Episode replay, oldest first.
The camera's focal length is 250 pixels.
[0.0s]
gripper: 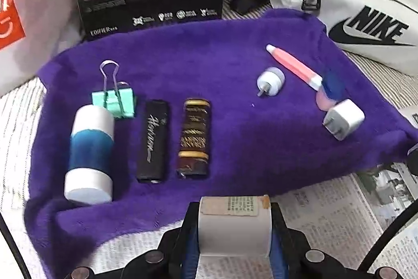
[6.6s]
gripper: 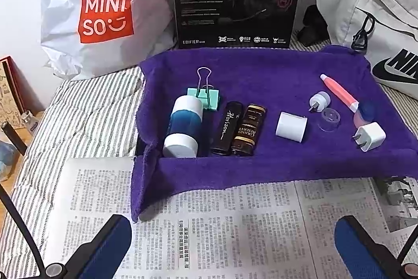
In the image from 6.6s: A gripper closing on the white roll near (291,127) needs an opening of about 1.3 in.
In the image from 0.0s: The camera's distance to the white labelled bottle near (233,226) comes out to 3.9 in.
